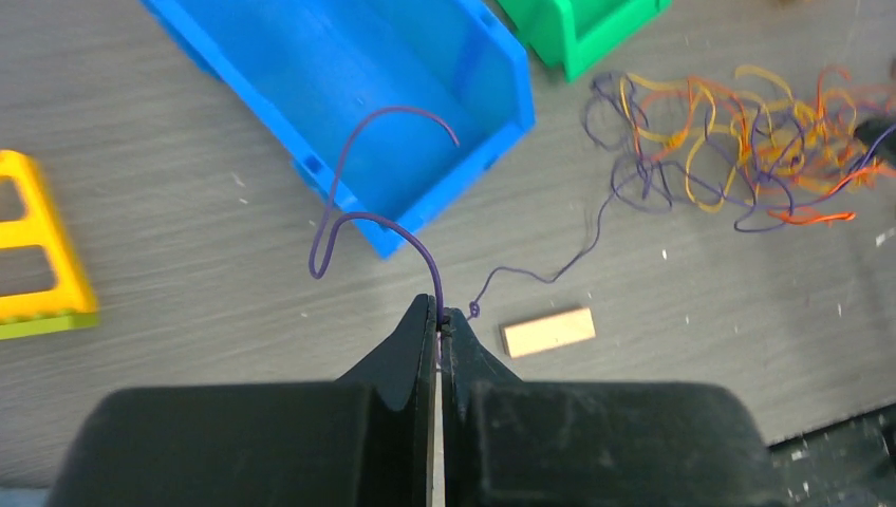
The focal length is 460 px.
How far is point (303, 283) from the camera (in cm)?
36.2
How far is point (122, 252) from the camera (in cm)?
34.5
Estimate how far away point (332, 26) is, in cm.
37.5
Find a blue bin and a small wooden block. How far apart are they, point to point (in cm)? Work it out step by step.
Blue bin: pixel (321, 60), depth ≈ 37.2 cm
Small wooden block: pixel (545, 333), depth ≈ 37.2 cm
Gap in the image plane ≈ 28.9 cm
Depth gap = 37.2 - 37.2 = 0.0 cm
Distance = √(gap in the image plane² + depth gap²) = √(28.9² + 0.0²) = 28.9 cm
